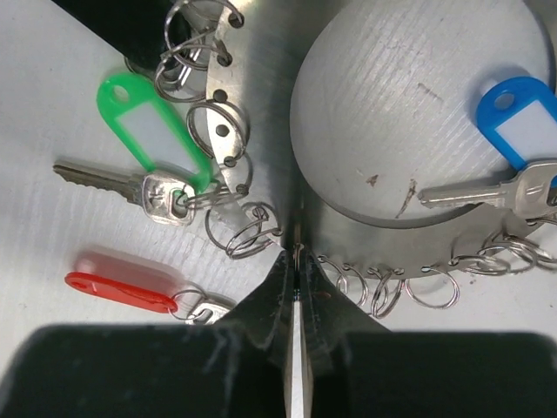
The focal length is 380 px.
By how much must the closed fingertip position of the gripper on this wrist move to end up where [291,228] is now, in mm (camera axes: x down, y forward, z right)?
(-11, 6, -2)

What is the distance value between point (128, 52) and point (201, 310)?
0.385 feet

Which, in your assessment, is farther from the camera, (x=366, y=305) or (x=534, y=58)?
(x=366, y=305)

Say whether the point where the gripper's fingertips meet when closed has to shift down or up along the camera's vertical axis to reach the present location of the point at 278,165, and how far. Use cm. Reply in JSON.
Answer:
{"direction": "up", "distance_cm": 3.5}

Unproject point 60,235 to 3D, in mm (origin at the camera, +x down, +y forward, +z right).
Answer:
(11, 164, -92)

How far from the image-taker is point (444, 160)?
13.5cm

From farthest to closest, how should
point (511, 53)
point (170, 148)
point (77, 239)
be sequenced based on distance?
1. point (77, 239)
2. point (170, 148)
3. point (511, 53)

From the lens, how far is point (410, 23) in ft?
0.37

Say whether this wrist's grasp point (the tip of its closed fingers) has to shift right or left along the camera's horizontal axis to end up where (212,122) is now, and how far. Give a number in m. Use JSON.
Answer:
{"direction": "left", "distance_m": 0.030}

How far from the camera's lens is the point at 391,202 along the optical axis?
0.15 m

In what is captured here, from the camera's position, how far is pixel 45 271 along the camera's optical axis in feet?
0.58

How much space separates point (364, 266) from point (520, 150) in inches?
2.97

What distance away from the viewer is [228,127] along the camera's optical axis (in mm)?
131

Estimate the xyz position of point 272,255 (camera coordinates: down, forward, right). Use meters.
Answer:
(0.020, 0.164, -0.002)

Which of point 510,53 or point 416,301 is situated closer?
point 510,53

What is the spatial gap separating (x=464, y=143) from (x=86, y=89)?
13.2 centimetres

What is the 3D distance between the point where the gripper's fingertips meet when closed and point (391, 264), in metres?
0.04

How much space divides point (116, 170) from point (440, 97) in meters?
0.12

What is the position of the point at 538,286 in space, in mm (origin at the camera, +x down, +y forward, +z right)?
(36, 166, 121)

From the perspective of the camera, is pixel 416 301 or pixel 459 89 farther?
pixel 416 301

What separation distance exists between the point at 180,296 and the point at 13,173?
8.4 centimetres

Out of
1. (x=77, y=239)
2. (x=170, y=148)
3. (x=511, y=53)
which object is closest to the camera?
(x=511, y=53)

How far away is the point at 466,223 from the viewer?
146 mm

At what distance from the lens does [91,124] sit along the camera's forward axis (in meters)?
0.14

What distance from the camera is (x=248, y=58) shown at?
0.12 m

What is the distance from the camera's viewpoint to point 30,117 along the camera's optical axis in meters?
0.14

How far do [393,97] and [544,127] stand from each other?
51 millimetres
